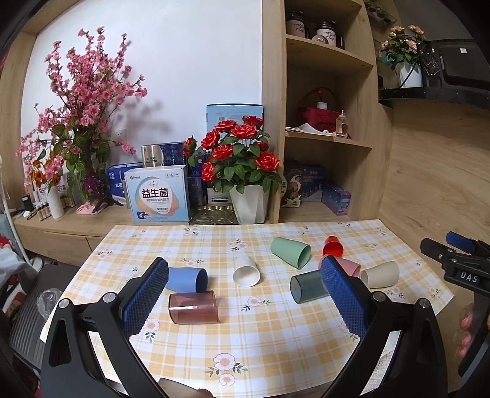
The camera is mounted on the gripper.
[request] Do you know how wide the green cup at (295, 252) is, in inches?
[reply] Probably around 2.5 inches.
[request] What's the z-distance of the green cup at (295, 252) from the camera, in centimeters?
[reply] Approximately 47.6 centimeters.
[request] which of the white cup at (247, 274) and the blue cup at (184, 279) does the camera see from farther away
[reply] It's the white cup.
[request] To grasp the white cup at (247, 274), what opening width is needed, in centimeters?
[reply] Around 5.8 centimeters, I'd say.
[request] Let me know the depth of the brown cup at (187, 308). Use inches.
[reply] It's roughly 12.0 inches from the lens.
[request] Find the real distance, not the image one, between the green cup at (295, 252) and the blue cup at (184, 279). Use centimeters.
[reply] Best guess: 28.7 centimeters.
